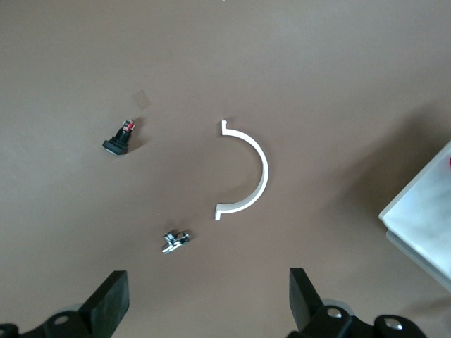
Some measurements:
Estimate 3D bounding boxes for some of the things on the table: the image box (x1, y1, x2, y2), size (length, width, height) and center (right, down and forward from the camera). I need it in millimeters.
black cylindrical connector: [103, 120, 135, 155]; [58, 35, 45]; [-183, -59, 479] mm
silver metal fitting: [162, 232, 190, 254]; [51, 42, 18]; [-99, 150, 555] mm

